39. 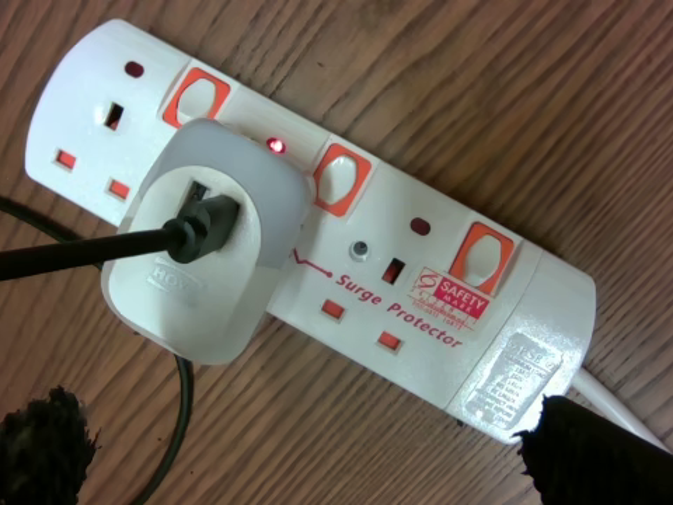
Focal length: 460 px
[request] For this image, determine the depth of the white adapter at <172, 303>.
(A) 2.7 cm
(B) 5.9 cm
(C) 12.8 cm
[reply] (C)
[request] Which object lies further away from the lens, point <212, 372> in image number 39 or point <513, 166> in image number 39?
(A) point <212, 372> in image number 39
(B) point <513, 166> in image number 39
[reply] (A)
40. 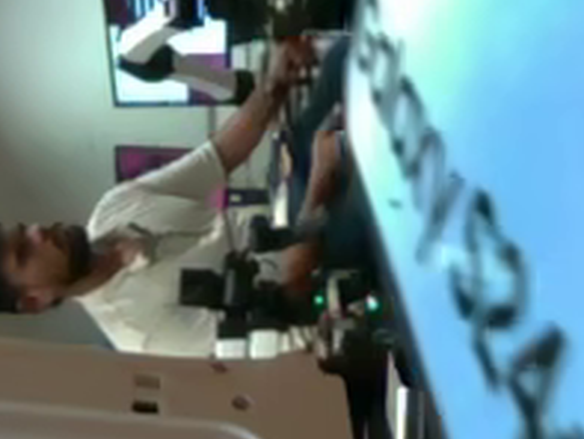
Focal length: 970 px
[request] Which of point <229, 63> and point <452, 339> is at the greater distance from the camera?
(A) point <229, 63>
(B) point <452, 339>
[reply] (A)
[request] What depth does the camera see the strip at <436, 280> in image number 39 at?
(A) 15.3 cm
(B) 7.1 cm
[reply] (A)
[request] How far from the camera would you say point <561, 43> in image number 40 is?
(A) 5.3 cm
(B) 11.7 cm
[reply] (A)
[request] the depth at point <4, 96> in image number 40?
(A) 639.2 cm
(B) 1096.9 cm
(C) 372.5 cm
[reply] (C)
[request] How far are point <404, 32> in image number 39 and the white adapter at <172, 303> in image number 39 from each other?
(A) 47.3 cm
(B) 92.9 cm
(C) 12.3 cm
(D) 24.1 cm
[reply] (C)
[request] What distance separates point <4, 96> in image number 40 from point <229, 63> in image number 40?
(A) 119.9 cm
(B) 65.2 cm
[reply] (A)
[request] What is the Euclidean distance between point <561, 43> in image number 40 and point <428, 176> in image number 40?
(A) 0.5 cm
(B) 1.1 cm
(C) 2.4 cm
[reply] (C)
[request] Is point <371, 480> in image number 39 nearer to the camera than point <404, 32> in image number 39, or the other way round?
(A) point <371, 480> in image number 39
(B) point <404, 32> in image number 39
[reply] (B)
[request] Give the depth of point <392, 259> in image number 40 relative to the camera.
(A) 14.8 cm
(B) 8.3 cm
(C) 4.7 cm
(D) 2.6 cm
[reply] (B)
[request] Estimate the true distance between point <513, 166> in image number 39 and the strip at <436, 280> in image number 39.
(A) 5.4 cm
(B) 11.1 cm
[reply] (A)
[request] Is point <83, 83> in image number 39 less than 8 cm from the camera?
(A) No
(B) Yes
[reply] (A)
